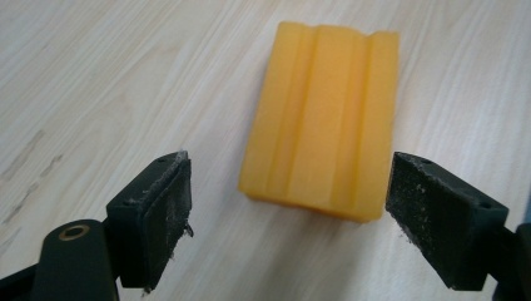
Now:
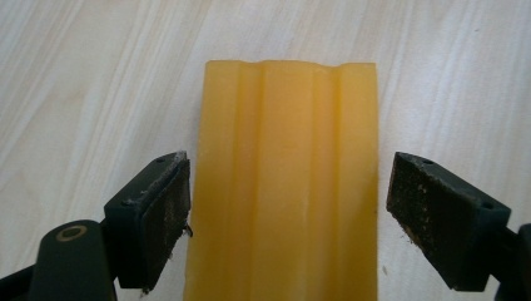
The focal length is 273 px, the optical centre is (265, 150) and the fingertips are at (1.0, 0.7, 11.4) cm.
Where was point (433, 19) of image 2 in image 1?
[446, 24]
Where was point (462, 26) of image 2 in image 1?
[468, 32]
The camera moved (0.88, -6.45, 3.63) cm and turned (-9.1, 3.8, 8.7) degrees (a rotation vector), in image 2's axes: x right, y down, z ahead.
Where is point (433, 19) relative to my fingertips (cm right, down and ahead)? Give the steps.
Same point in image 1: (446, 24)
Lens distortion: small
Corrected for the turn = (446, 24) rotated by (9.1, -3.8, -8.7) degrees = (412, -54)
Shift in y = -54 − 19 = -73 px
Pixels from centre = -54 − 150 = -204 px
Depth = (focal length × move down − pixels from centre × move ahead) / shift = (273 × (-6.45) − (-204) × 3.63) / (-73) = (-1760.85 − (-740.52)) / (-73) = -1020.33 / (-73) = 14.0 cm
Right of the camera = (x − centre x) × depth / focal length = (433 − 265) × 14.0 / 273 = 8.6 cm
Down from the camera = (y − centre y) × depth / focal length = (19 − 150) × 14.0 / 273 = -6.7 cm
From the fingertips = (right, down, depth) − fingertips = (8.6, -6.7, 14.0) − (1.0, 0.7, 11.4) = (7.6, -7.4, 2.6) cm
If I closed now, would that point be between the fingertips? no
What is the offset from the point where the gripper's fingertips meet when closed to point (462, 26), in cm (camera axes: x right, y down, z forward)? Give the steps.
Same point in image 1: (468, 32)
Lens distortion: small
Corrected for the turn = (468, 32) rotated by (9.1, -3.8, -8.7) degrees = (434, -47)
Shift in y = -47 − 26 = -73 px
Pixels from centre = -47 − 150 = -197 px
Depth = (focal length × move down − pixels from centre × move ahead) / shift = (273 × (-6.45) − (-197) × 3.63) / (-73) = (-1760.85 − (-715.11)) / (-73) = -1045.74 / (-73) = 14.3 cm
Right of the camera ≈ 10.5 cm
Down from the camera ≈ -6.5 cm
From the fingertips = (right, down, depth) − fingertips = (10.5, -6.5, 14.3) − (1.0, 0.7, 11.4) = (9.5, -7.2, 2.9) cm
If I closed now, would that point be between the fingertips? no
